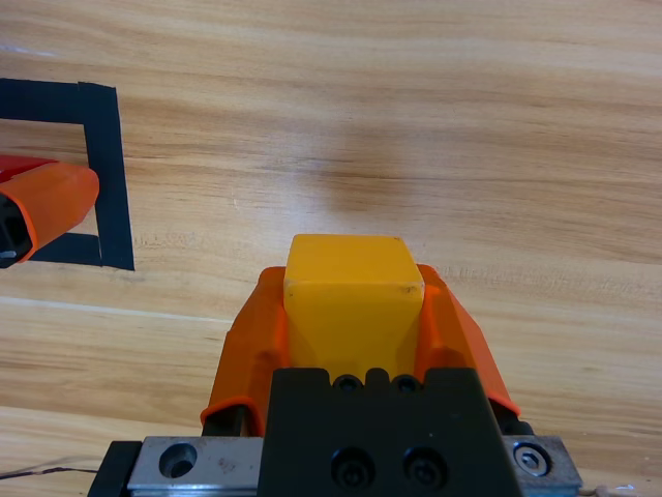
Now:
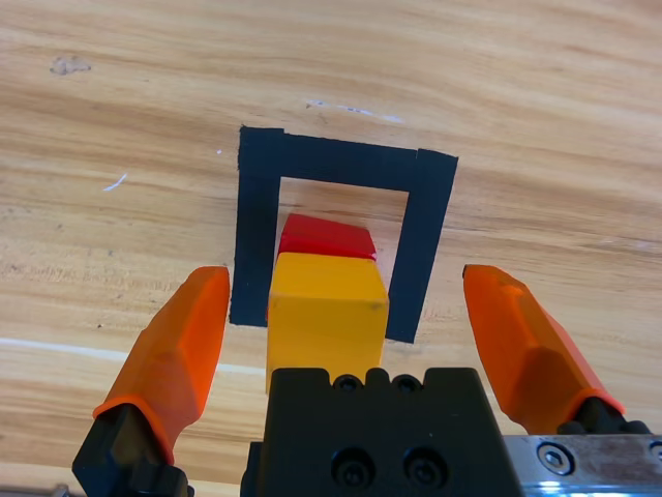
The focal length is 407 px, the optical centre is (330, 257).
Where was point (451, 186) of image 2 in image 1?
[119, 116]
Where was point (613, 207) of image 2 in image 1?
[276, 127]
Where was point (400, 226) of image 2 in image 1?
[86, 157]
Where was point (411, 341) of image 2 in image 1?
[131, 268]
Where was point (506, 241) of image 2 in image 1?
[185, 167]
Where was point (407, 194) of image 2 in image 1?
[82, 126]
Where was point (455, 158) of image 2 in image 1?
[113, 89]
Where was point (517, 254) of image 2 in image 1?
[200, 179]
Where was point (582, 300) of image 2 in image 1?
[277, 223]
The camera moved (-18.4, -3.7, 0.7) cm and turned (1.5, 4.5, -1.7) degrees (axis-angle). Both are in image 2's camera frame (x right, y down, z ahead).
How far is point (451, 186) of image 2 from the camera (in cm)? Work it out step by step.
Same point in image 1: (119, 116)
Lens distortion: small
With the camera's turn undone = (119, 116) rotated by (-1.5, -4.5, 1.7) degrees = (83, 115)
Parallax in x = 83 − 451 = -368 px
Pixels from centre = 83 − 330 = -247 px
Depth = (focal length × move right − pixels from centre × move ahead) ÷ parallax = (407 × (-18.4) − (-247) × 0.7) ÷ (-368) = (-7488.8 − (-172.9)) ÷ (-368) = -7315.9 ÷ (-368) = 19.9 cm
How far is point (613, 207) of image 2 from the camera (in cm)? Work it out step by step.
Same point in image 1: (276, 127)
Lens distortion: small
With the camera's turn undone = (276, 127) rotated by (-1.5, -4.5, 1.7) degrees = (247, 135)
Parallax in x = 247 − 613 = -366 px
Pixels from centre = 247 − 330 = -83 px
Depth = (focal length × move right − pixels from centre × move ahead) ÷ parallax = (407 × (-18.4) − (-83) × 0.7) ÷ (-366) = (-7488.8 − (-58.1)) ÷ (-366) = -7430.7 ÷ (-366) = 20.3 cm
